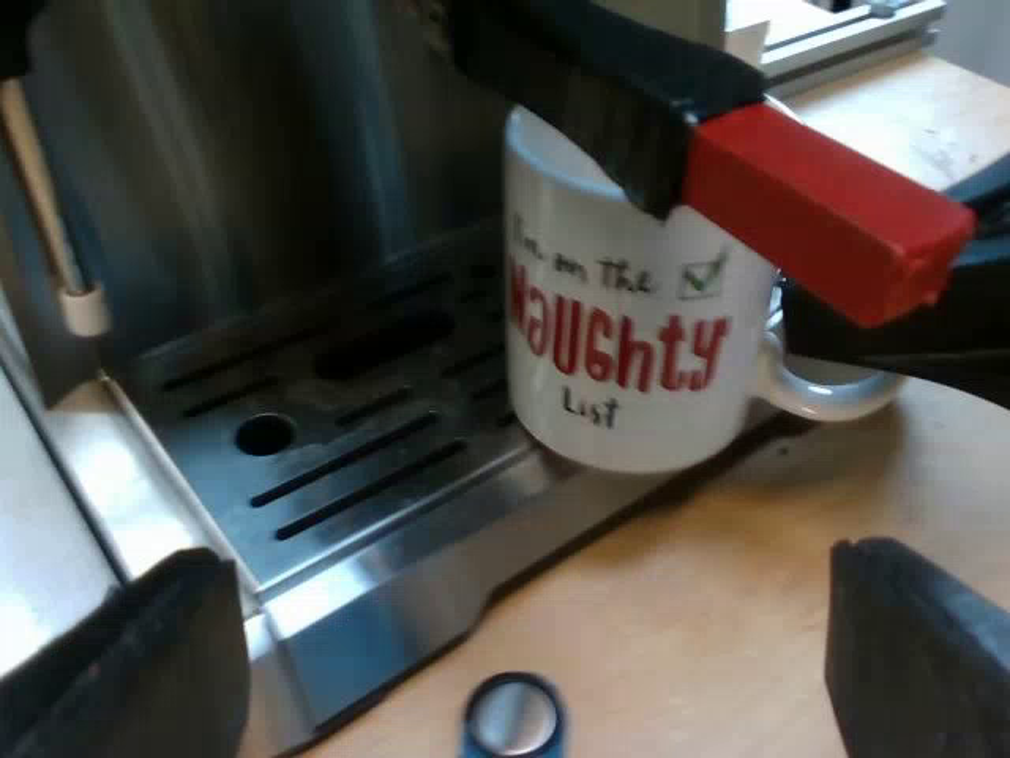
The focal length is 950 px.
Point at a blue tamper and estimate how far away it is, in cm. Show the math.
Pixel: (512, 719)
Edge pixels: (464, 714), (564, 714)
Span in pixels = 564 - 464 = 100 px
Physical span ≈ 2.3 cm
Depth = focal length · physical span / span in pixels = 950 · 2.3 / 100 = 21.9 cm
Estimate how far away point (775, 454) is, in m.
0.380
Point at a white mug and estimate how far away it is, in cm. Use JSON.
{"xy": [632, 348], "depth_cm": 25.6}
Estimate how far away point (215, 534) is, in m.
0.271
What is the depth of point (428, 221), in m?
0.373
